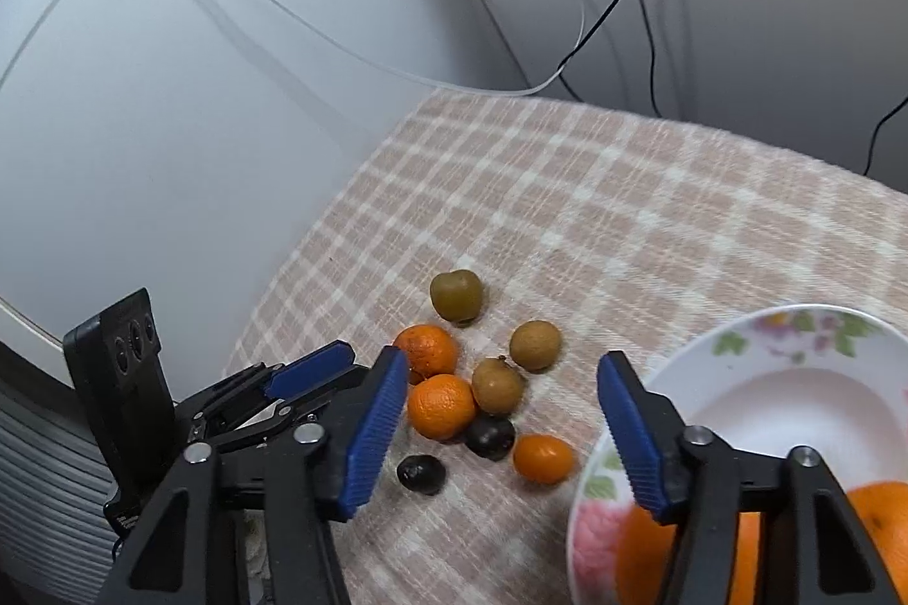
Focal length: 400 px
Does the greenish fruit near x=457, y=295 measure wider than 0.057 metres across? No.
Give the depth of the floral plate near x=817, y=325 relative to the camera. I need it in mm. 125
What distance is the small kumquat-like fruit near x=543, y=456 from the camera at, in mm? 164
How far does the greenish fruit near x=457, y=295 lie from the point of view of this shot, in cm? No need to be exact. 23
